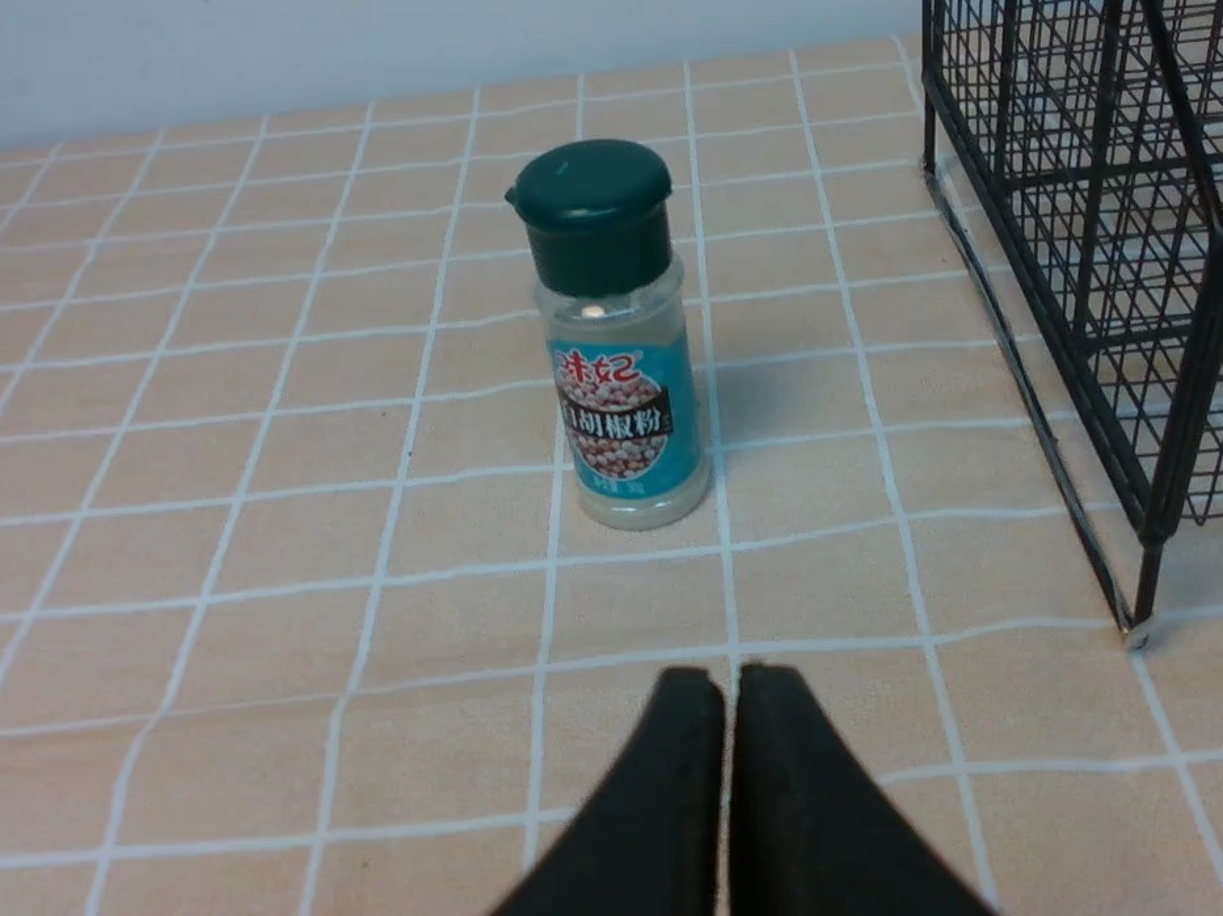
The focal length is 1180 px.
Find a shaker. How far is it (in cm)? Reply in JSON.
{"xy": [618, 338], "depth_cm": 28.4}
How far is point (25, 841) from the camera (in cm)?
27.5
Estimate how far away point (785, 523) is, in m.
0.326
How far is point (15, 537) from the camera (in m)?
0.353
